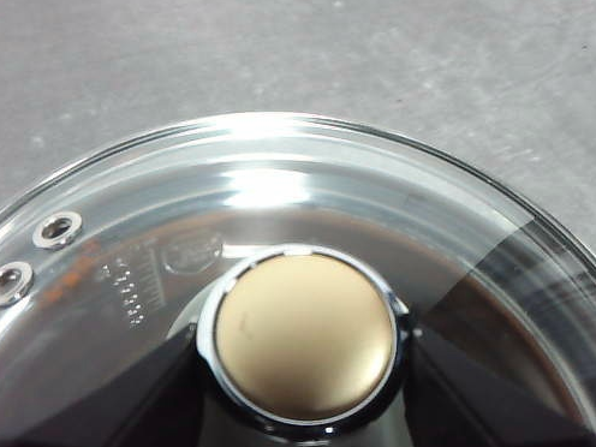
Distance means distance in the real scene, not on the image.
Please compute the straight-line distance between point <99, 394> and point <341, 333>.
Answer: 47 millimeters
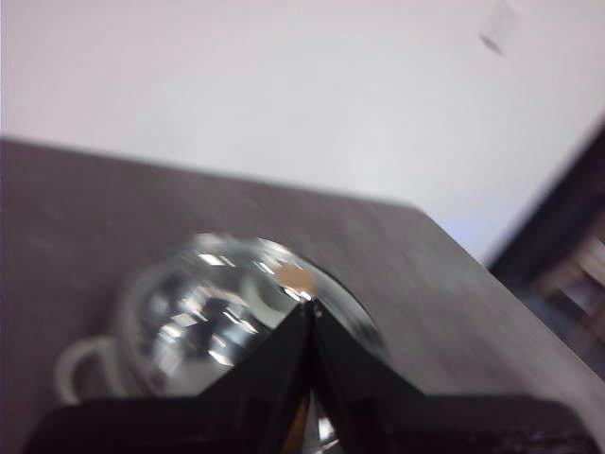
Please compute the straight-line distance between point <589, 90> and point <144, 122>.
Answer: 1277 millimeters
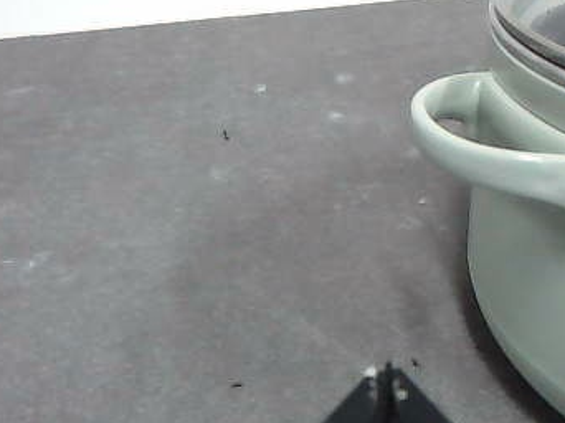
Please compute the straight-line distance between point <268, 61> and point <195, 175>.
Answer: 192 millimeters
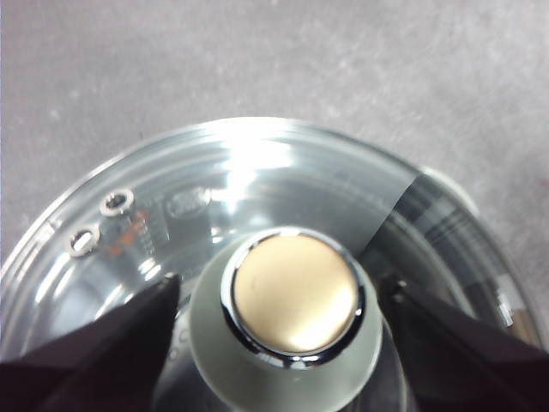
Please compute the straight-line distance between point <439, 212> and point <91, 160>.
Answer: 312 millimeters
